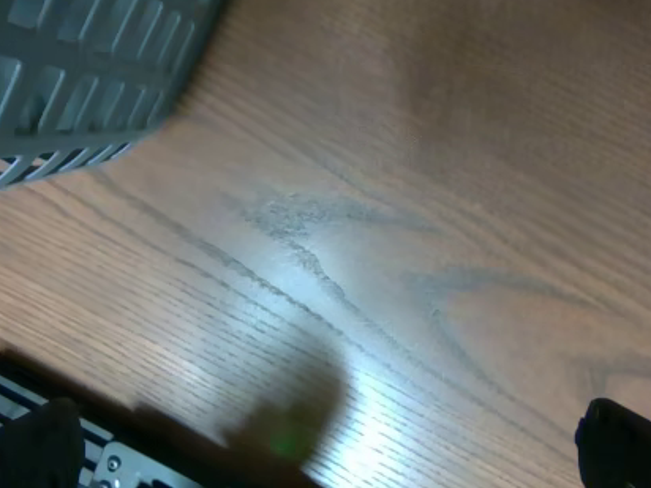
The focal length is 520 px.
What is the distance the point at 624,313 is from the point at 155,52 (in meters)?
0.290

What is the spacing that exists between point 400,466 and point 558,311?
14.0 centimetres

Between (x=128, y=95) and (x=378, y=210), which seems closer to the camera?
(x=128, y=95)

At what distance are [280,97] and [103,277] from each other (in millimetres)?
165

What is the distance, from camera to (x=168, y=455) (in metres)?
0.337

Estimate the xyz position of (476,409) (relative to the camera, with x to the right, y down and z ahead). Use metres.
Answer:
(0.093, 0.103, 0.316)

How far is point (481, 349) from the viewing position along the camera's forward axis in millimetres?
309

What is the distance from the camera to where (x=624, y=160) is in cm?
28.0

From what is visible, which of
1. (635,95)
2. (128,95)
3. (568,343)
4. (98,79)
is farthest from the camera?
(568,343)

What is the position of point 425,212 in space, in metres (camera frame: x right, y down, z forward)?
(0.058, -0.018, 0.300)

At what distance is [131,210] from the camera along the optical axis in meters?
0.326

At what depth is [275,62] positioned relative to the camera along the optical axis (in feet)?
0.977

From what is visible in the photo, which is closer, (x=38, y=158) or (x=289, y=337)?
(x=38, y=158)

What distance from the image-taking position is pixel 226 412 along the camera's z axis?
0.341 m

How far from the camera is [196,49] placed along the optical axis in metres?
0.291

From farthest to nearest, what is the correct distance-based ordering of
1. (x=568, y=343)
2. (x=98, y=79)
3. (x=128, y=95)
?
(x=568, y=343) → (x=128, y=95) → (x=98, y=79)

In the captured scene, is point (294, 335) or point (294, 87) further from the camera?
point (294, 335)

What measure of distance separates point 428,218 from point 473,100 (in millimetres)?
70

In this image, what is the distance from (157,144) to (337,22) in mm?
130

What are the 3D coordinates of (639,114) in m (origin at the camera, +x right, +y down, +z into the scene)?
(0.169, -0.070, 0.275)

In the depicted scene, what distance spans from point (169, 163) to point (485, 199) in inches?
7.51

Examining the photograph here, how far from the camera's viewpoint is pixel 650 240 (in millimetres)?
285

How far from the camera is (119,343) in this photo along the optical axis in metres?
0.343
